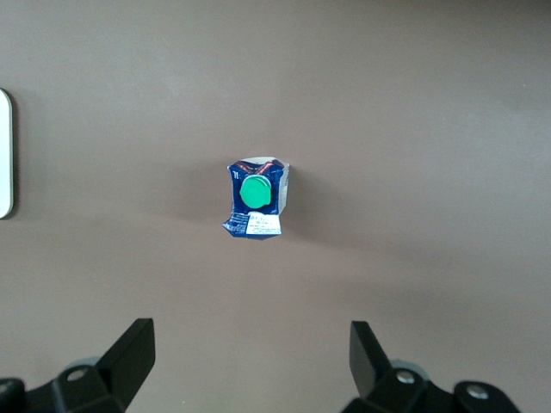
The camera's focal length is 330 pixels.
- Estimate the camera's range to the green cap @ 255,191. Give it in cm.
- 33.6 cm
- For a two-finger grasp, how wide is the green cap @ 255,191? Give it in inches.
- 1.2 in
